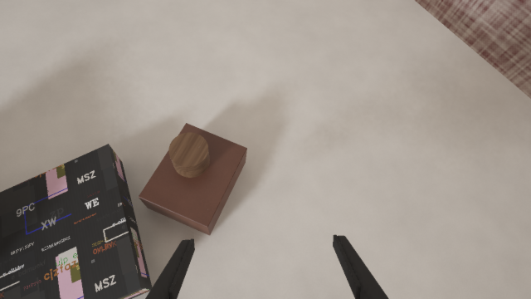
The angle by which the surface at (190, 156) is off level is 0°.
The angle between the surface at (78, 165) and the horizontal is 16°.
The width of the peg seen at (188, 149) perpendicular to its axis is 2.6 centimetres.
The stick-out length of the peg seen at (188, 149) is 1.9 centimetres.
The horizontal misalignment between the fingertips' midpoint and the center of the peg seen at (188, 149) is 7.9 centimetres.
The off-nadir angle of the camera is 28°.
